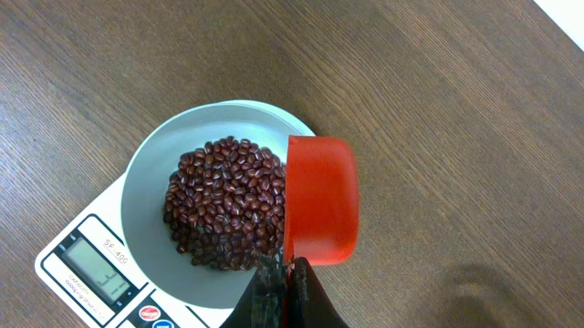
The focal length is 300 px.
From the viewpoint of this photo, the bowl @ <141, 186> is 17.8 centimeters away.
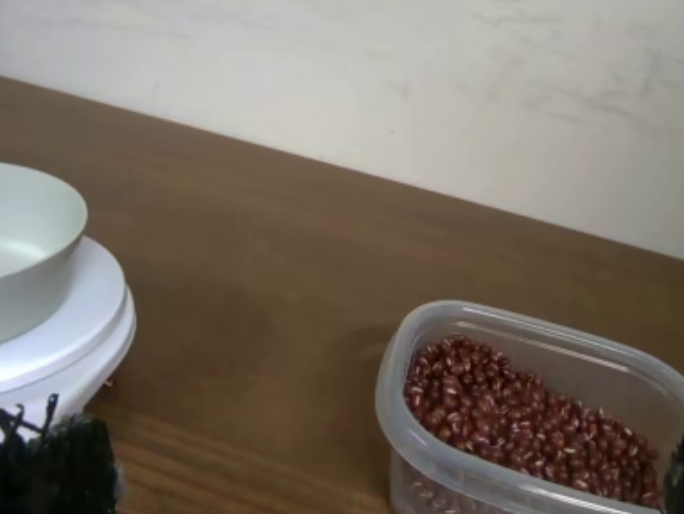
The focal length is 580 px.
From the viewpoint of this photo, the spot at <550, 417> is 28.0 centimeters away.
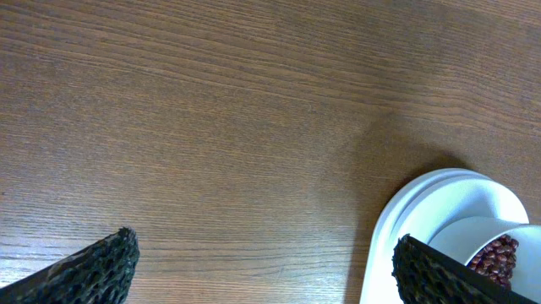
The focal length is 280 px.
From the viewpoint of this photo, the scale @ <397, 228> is 23.9 centimeters away.
